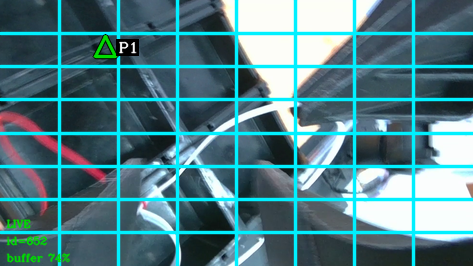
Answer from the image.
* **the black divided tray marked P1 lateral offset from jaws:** 9 cm left.
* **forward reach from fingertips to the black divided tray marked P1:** 16 cm.
